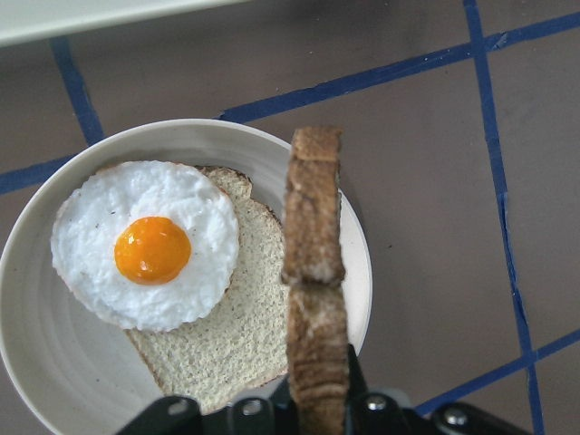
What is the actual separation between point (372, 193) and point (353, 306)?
0.073 metres

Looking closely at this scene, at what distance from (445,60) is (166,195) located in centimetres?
19.5

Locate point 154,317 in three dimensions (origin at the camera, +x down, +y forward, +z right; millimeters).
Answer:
(55, 222, -75)

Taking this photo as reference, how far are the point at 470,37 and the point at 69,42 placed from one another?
24.1 cm

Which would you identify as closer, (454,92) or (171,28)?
(171,28)

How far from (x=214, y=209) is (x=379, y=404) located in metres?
0.141

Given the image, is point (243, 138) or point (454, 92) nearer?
point (243, 138)

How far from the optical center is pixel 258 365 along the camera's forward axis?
0.250 meters

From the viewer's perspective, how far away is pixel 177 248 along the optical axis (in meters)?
0.214

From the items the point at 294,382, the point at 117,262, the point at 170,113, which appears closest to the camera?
the point at 294,382

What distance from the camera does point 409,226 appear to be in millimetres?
283

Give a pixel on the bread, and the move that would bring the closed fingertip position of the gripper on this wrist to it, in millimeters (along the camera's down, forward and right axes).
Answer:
(313, 271), offset (-45, -46, -6)

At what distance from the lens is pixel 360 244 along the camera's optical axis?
24.8cm

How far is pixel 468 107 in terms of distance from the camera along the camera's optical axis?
11.07 inches

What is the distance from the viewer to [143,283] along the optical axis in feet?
0.699

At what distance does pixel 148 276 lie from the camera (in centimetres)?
21.1

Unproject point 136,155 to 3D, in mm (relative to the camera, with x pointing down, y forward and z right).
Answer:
(-31, 218, -83)

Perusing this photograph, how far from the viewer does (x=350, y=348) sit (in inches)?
5.93
